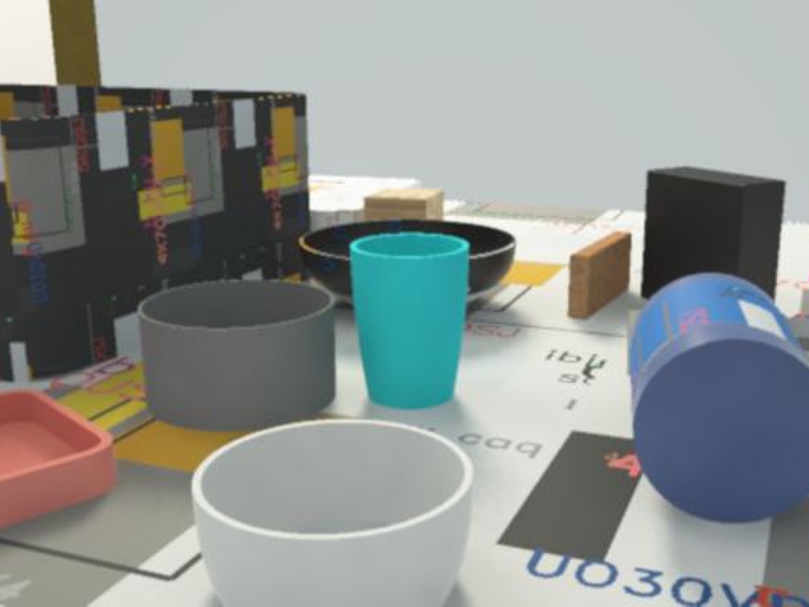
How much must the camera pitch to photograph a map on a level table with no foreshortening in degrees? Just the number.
75

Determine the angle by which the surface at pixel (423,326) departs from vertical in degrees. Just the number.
5

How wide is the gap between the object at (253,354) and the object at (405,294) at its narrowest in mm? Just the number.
8

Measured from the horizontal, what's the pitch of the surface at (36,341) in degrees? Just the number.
90

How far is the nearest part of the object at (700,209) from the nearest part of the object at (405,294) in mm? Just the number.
163

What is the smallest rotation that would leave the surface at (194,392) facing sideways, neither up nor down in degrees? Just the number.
0

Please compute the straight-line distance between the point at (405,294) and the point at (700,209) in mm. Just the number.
204

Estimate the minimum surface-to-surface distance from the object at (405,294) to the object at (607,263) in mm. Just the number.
114

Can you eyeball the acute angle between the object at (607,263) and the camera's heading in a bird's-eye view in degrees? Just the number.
30

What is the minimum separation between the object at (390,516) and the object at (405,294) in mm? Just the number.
86

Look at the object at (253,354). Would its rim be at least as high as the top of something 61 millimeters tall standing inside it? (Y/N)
N.

